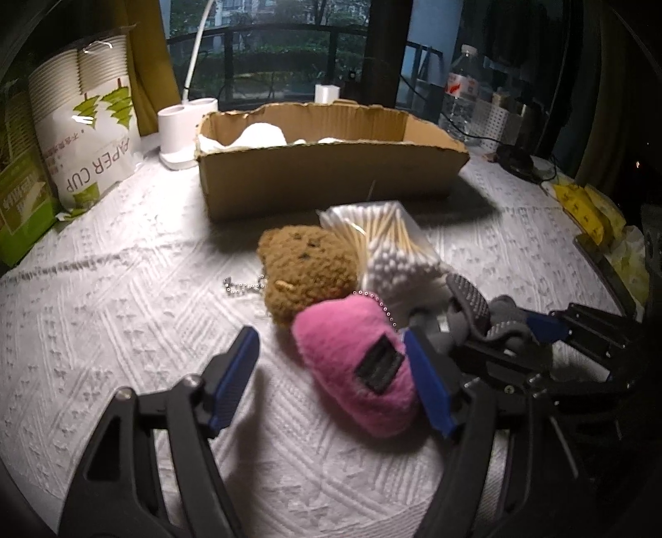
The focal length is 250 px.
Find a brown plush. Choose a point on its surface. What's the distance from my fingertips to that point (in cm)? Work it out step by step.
Where the fingertips would meet: at (328, 333), depth ≈ 13.1 cm
Brown plush: at (306, 269), depth ≈ 13.3 cm
Forward = object depth − fingertip depth = 13.3 − 13.1 = 0.2 cm
Right of the fingertips ≈ -1.2 cm
Down from the fingertips ≈ -3.4 cm
Straight-line distance = √(forward² + right² + down²) = √(0.2² + (-1.2)² + (-3.4)²) = 3.6 cm
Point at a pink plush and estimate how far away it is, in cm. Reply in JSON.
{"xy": [353, 362], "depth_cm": 9.9}
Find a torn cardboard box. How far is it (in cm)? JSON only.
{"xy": [331, 178], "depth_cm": 19.8}
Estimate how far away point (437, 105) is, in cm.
171.9
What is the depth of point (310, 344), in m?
0.104
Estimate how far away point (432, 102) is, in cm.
173.3
